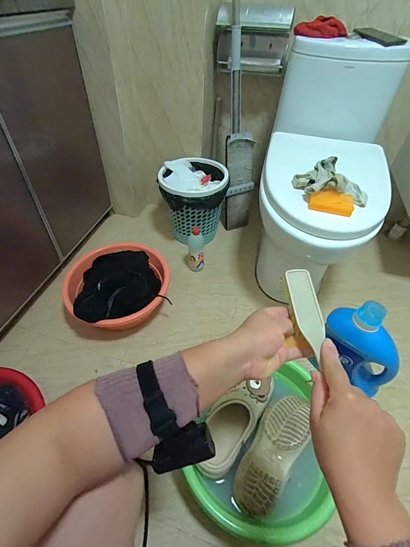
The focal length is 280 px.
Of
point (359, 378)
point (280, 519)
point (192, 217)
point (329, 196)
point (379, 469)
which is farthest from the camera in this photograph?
point (192, 217)

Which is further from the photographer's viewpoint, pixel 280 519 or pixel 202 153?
pixel 202 153

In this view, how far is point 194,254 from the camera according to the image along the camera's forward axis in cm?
104.8

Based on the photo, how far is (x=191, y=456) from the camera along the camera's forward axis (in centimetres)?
34.5

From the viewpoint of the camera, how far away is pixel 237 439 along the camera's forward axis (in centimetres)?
66.1

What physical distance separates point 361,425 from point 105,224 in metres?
1.147

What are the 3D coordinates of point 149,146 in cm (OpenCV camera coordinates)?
(-23.7, -53.8, 114.6)

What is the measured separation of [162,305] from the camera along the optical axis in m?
1.011

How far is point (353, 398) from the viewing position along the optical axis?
306mm

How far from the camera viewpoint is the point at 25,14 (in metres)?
0.647

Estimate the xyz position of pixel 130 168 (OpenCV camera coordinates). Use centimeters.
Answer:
(-31.1, -44.0, 112.7)

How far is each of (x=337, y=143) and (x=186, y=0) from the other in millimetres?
629

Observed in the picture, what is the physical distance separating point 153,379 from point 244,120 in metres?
1.116

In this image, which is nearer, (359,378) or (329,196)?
(329,196)

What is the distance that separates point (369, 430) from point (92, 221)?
115.2 centimetres

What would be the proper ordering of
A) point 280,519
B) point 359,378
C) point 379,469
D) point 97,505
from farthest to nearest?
1. point 359,378
2. point 280,519
3. point 97,505
4. point 379,469

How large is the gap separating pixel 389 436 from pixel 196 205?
844 mm

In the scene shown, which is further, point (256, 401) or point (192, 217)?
point (192, 217)

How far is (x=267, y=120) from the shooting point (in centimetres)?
112.8

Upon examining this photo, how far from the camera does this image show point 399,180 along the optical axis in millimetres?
1052

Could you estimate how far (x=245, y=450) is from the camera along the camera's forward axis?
67.0 centimetres

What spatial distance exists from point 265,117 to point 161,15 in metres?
0.517

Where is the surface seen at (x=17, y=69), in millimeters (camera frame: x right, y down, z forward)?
(-502, -546, 695)
